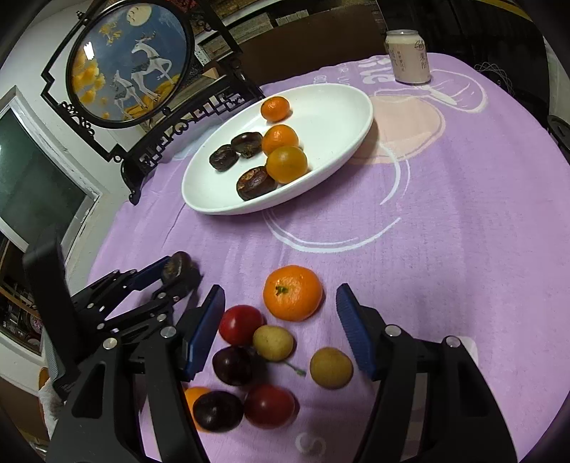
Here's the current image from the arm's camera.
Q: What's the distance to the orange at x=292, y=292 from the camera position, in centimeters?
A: Around 12.9 centimeters.
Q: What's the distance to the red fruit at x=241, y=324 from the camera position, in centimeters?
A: Around 13.5 centimeters.
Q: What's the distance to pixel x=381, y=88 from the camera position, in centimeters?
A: Around 26.5 centimeters.
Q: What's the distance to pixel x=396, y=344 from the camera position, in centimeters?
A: Around 6.5 centimeters.
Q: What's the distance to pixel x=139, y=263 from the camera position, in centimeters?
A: Around 27.6 centimeters.
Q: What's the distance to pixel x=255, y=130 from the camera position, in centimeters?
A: Around 32.0 centimeters.
